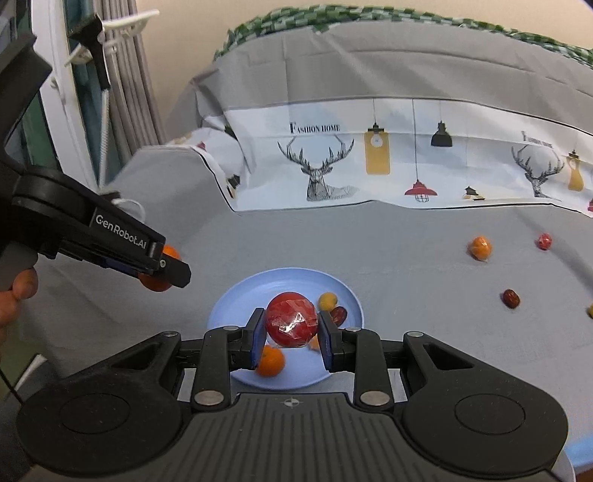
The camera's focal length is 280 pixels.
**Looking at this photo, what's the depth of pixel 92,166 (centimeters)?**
85.3 cm

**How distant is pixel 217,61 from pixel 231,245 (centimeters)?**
55.7 cm

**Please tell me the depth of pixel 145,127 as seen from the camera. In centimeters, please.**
91.3 cm

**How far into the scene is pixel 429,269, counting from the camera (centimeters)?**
41.9 cm

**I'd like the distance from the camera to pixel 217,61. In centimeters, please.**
67.3 cm

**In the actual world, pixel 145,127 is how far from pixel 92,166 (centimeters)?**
25.8 cm

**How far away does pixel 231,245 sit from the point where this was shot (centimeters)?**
53.3 cm

